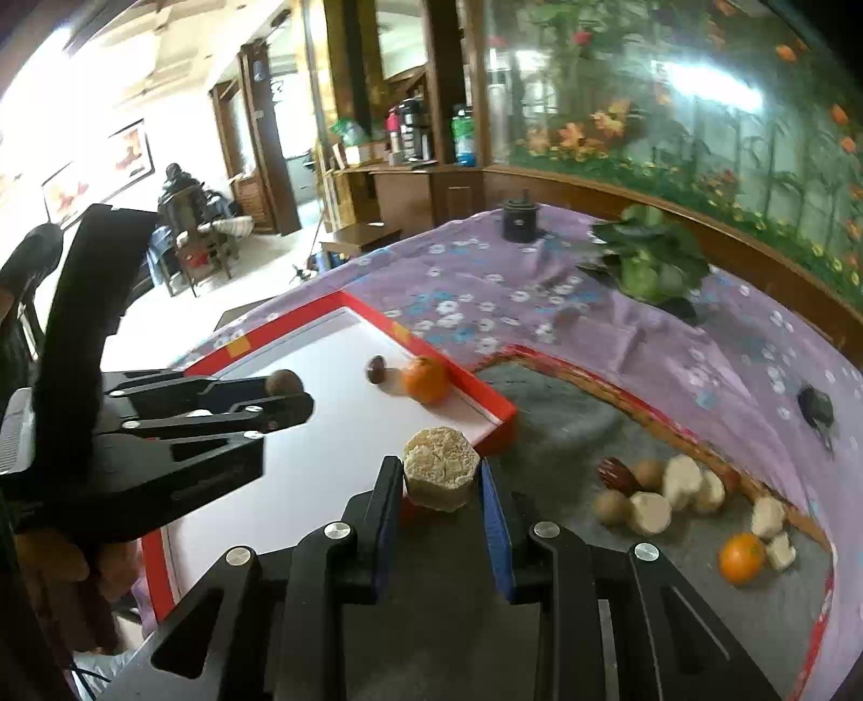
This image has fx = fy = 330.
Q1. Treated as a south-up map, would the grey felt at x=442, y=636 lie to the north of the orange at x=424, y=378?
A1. Yes

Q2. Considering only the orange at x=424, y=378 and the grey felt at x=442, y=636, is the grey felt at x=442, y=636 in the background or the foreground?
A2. The foreground

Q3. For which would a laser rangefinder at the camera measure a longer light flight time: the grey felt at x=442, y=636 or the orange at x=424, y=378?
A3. The orange

